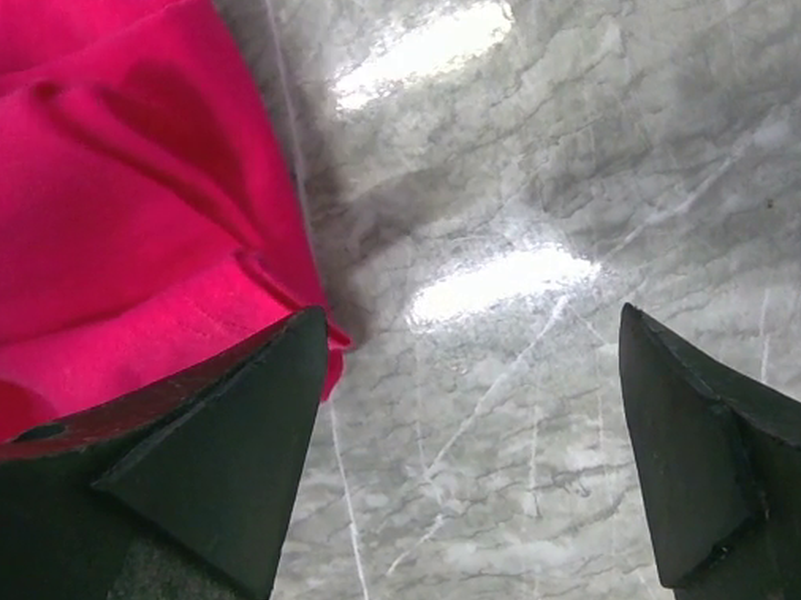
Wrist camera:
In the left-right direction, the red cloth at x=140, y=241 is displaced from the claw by 91 millimeters to the left.
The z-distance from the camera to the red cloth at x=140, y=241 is 169 millimeters.
